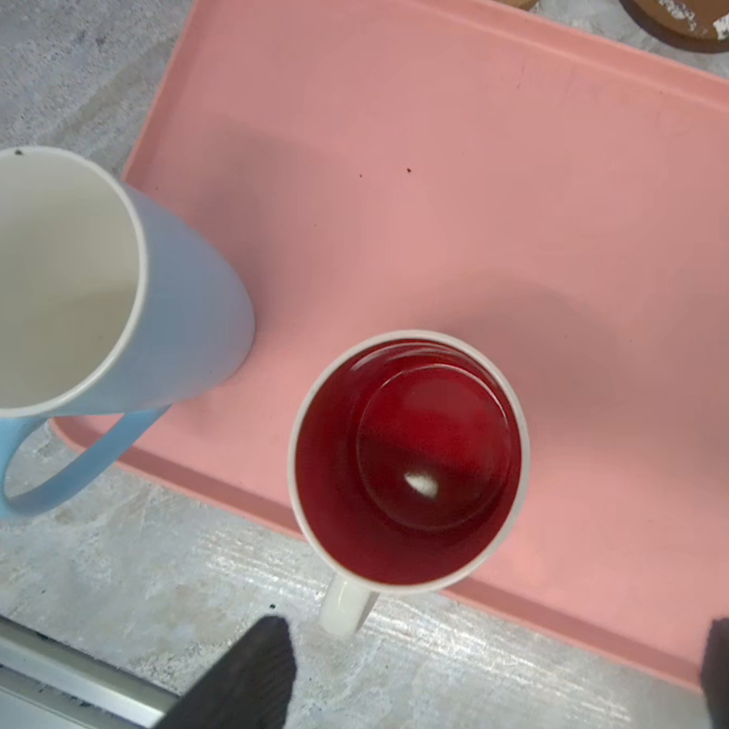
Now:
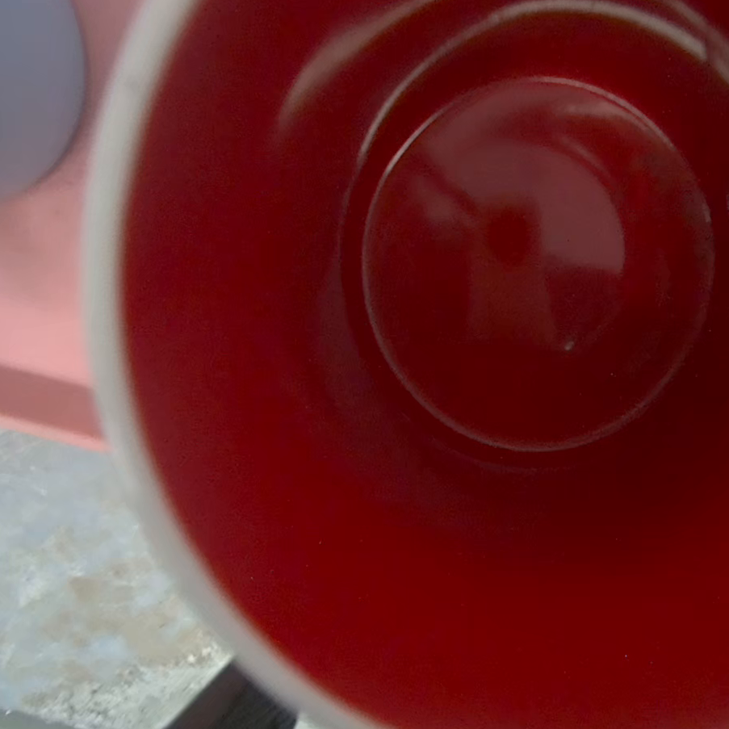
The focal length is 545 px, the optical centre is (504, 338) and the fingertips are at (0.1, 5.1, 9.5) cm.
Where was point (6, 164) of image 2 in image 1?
[215, 375]
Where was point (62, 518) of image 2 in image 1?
[182, 549]
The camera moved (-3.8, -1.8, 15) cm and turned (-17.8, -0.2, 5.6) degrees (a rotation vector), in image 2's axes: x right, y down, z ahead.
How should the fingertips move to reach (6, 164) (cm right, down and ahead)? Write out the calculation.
In image 1: (215, 375)
Lens distortion: small
Corrected for the turn = (215, 375) rotated by (17.8, 0.2, -5.6) degrees = (208, 232)
Parallax in x = 208 - 6 = 202 px
Pixels from centre = 208 - 504 = -296 px
Depth = (focal length × move right - pixels from centre × move ahead) / parallax = (545 × (-3.8) - (-296) × 15) / 202 = (-2071 - (-4440)) / 202 = 2369 / 202 = 11.7 cm
Right of the camera ≈ -10.7 cm
Down from the camera ≈ -3.5 cm
Offset = (right, down, depth) - fingertips = (-10.7, -3.5, 11.7) - (0.1, 5.1, 9.5) = (-10.8, -8.6, 2.2) cm
Is that point where the fingertips would close? no
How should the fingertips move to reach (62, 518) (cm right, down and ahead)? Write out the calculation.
In image 1: (182, 549)
Lens distortion: small
Corrected for the turn = (182, 549) rotated by (17.8, 0.2, -5.6) degrees = (221, 397)
Parallax in x = 221 - 62 = 159 px
Pixels from centre = 221 - 504 = -283 px
Depth = (focal length × move right - pixels from centre × move ahead) / parallax = (545 × (-3.8) - (-283) × 15) / 159 = (-2071 - (-4245)) / 159 = 2174 / 159 = 13.7 cm
Right of the camera ≈ -11.1 cm
Down from the camera ≈ 4.2 cm
Offset = (right, down, depth) - fingertips = (-11.1, 4.2, 13.7) - (0.1, 5.1, 9.5) = (-11.2, -0.9, 4.2) cm
Is that point where the fingertips would close? no
